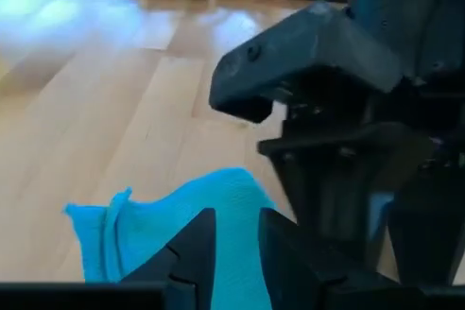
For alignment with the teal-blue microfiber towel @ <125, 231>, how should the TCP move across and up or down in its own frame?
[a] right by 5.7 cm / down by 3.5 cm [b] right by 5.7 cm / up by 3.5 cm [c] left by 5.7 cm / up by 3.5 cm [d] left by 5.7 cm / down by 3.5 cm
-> d
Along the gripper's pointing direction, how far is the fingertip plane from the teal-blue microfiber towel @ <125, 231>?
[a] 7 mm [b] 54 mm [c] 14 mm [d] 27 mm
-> b
